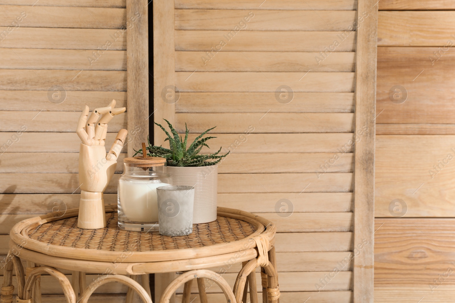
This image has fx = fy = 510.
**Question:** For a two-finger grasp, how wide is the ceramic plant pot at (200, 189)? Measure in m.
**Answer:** Best guess: 0.107 metres.

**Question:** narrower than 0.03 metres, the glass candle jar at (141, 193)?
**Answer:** no

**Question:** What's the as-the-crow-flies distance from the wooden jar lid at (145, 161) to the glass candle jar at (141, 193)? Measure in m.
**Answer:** I get 0.055 metres.

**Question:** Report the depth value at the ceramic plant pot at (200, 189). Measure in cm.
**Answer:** 91.4 centimetres.

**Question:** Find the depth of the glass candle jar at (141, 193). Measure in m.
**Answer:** 0.870 metres from the camera.

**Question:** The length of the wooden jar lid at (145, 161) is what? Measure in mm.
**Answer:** Maybe 73 millimetres.

